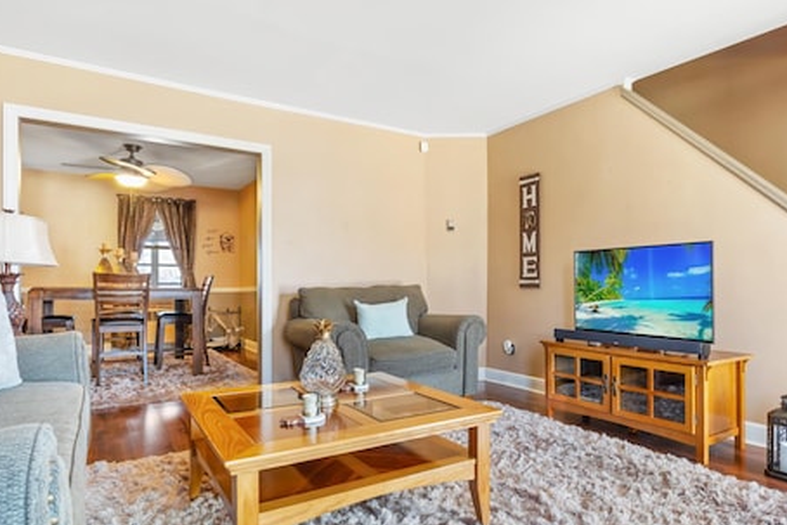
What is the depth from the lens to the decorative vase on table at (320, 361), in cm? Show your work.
Edge pixels: (323, 320), (329, 413)
Real size across the line of sight ≈ 36.9 cm
Size in pixels = sqrt((329 - 323)^2 + (413 - 320)^2) = 93 px
Focal length ≈ 500 px
Distance = focal length * real size / size in pixels = 500 * 36.9 / 93 = 198.4 cm
